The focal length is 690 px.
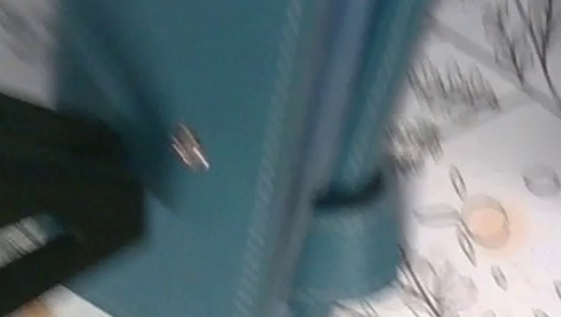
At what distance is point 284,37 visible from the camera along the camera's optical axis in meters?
0.11

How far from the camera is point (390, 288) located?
14.4 cm

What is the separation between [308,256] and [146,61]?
4.9 cm

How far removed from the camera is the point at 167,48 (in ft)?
0.44

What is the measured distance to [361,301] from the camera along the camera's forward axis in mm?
139

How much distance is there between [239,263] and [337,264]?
1.9 centimetres

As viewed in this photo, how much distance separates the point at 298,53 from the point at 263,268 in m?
0.04

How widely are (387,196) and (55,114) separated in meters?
0.07

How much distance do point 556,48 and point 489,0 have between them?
15mm

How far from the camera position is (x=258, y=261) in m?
0.13

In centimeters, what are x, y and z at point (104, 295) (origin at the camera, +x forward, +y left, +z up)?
(17.6, 4.4, -3.5)

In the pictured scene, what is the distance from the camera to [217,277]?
0.14 meters

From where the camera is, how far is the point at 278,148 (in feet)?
0.40

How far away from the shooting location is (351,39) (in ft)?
0.39

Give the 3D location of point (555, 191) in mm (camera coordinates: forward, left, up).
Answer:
(123, -51, -6)

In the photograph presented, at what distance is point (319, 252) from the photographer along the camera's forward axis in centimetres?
13.7

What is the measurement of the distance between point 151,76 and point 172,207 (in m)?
0.03

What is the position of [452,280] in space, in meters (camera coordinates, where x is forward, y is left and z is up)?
(0.138, -0.036, -0.025)
